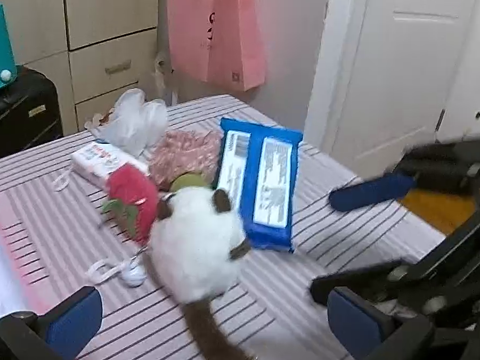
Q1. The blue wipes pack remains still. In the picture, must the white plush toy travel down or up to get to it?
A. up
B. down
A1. A

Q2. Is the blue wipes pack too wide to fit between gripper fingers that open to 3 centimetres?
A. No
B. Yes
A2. B

